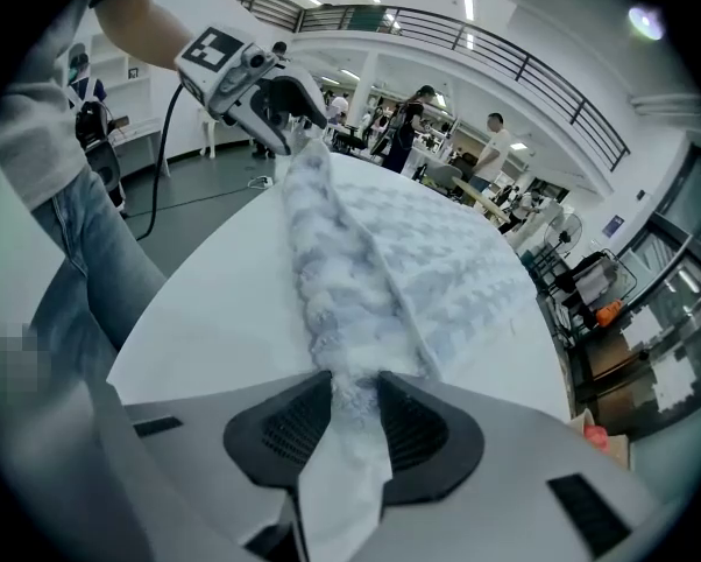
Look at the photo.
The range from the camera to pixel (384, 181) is 37 centimetres.
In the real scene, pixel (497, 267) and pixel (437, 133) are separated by 460 centimetres, point to point.
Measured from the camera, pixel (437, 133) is 304 centimetres away.
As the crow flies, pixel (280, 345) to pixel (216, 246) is 12 centimetres.
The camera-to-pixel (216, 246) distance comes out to 15 centimetres.
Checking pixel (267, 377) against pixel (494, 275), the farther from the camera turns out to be pixel (494, 275).
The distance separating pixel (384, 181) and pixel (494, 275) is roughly 30 centimetres.
